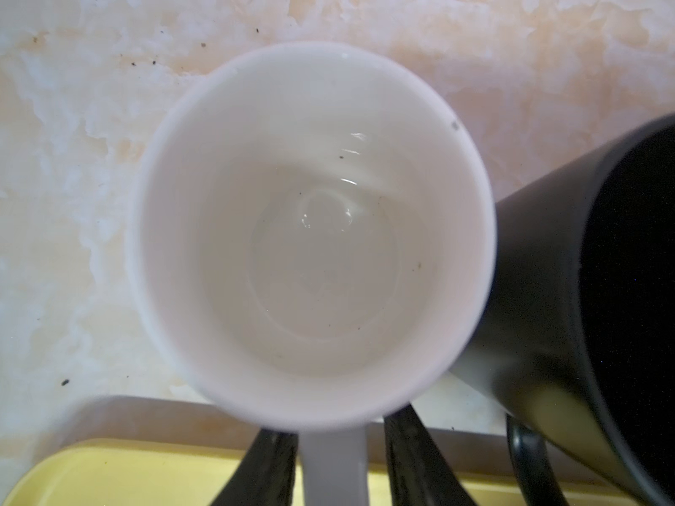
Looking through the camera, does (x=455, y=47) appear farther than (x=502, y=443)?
Yes

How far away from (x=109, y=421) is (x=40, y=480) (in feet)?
0.095

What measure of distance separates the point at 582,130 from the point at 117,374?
0.276m

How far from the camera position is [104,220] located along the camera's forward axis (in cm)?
14.8

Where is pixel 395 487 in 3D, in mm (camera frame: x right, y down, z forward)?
(16, 60, 81)

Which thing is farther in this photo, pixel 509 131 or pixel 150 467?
pixel 509 131

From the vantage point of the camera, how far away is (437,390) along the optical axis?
14.3 cm

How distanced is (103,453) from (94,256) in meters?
0.086

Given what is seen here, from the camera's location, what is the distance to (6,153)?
15.0 cm

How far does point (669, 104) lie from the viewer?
16.3 centimetres

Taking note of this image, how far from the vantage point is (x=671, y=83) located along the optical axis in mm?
165

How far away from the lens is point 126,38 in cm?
15.9

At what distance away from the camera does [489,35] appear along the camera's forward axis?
6.52 inches

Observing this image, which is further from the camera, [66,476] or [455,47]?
[455,47]

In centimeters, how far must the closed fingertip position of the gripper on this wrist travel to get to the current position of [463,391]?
7.9

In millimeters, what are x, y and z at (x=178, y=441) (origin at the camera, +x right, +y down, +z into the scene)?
(-74, 82, 136)

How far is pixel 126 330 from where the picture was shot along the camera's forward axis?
5.59 inches

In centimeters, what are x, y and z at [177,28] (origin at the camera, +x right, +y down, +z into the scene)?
(-9.3, -12.3, 16.1)

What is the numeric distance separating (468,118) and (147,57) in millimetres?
187

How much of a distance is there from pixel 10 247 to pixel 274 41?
0.173 metres

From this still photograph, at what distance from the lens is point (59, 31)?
159 mm

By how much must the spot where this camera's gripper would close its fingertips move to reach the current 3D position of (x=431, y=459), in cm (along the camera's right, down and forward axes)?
(2.1, -0.3, -3.2)

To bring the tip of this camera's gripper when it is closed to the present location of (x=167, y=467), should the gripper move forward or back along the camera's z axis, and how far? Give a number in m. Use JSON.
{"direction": "forward", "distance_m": 0.036}

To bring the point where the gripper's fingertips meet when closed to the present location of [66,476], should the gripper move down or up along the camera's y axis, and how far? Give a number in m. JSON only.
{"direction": "down", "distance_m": 0.047}

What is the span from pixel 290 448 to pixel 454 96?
17.7cm
